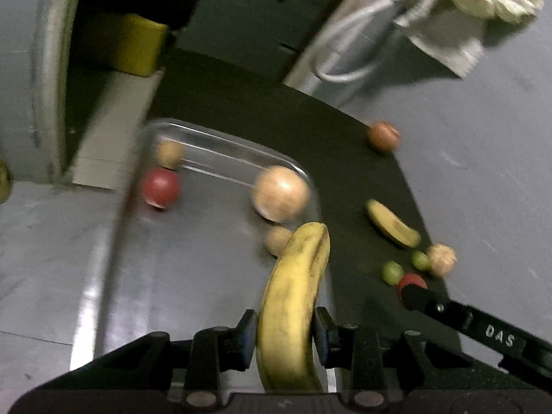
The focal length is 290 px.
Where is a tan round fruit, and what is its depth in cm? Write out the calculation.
Location: (281, 194)
Edge pixels: (259, 174), (298, 213)
Span in the image = sqrt((298 - 259)^2 + (213 - 174)^2) = 55 px
Physical span: about 5.4 cm
Depth = focal length * physical span / span in the image = 290 * 5.4 / 55 = 28.5 cm
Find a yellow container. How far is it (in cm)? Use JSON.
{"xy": [122, 42], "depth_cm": 109.1}
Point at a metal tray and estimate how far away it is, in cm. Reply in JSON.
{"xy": [180, 271], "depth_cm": 22.4}
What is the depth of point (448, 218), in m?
0.455
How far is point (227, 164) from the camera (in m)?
0.304
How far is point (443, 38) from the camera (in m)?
0.399
